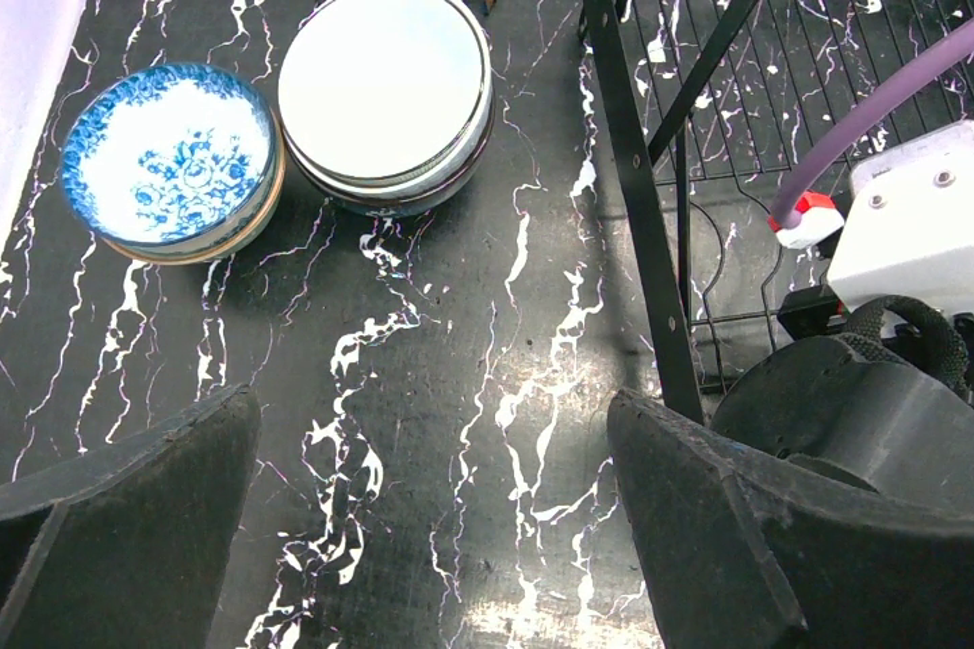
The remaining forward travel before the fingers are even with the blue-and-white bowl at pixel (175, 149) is 22.9 centimetres.
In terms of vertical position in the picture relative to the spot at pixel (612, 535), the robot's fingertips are further up.
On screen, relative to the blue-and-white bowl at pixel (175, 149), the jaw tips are lower.
